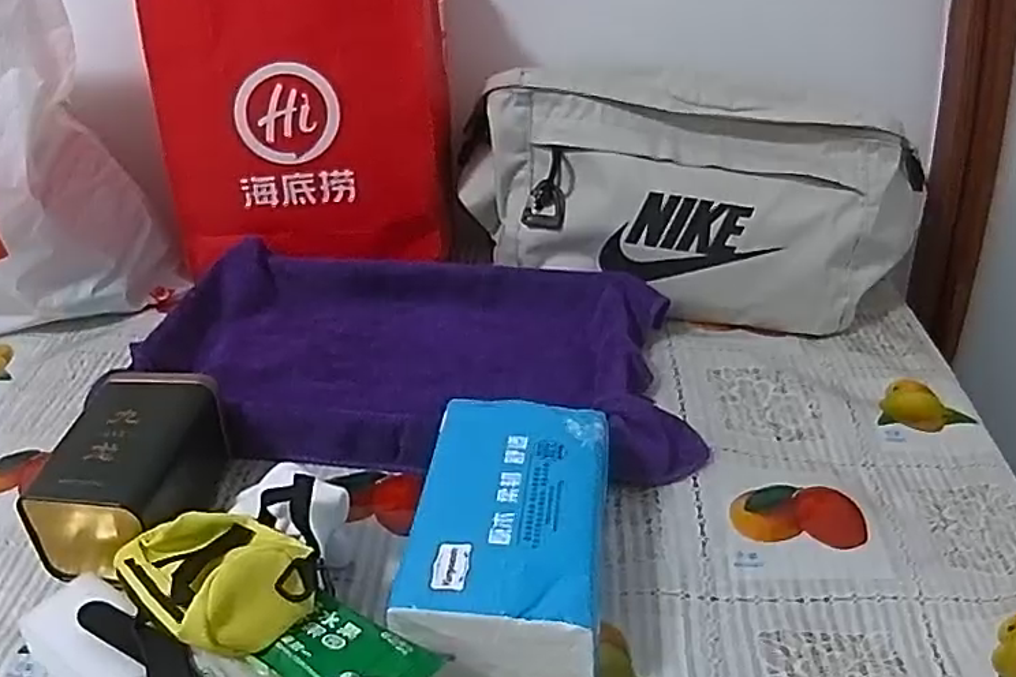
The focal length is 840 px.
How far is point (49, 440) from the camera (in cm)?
55.2
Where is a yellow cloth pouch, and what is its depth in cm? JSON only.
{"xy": [227, 582], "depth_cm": 33.5}
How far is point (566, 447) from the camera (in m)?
0.422
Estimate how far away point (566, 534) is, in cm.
37.5
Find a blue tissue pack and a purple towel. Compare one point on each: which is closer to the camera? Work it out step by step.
Blue tissue pack: pixel (500, 575), depth ≈ 35.6 cm
Purple towel: pixel (333, 359), depth ≈ 60.5 cm
Depths: 35.6 < 60.5
Closer: blue tissue pack
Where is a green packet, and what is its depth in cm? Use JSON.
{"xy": [340, 661], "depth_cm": 33.6}
